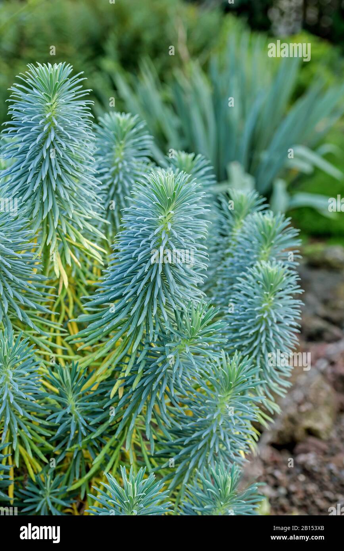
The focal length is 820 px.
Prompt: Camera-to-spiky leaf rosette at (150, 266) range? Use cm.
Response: 83.4 cm

